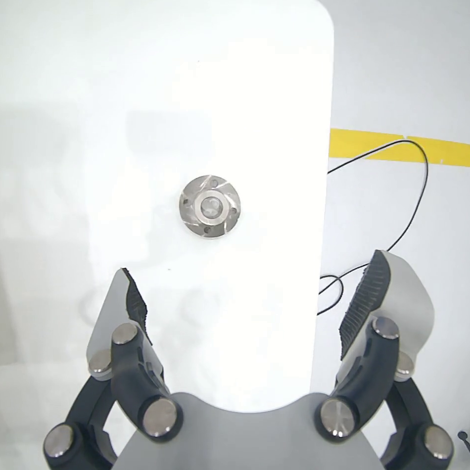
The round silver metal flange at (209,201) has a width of 5.6 cm.
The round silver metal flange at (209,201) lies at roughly 21.8 cm from the camera.
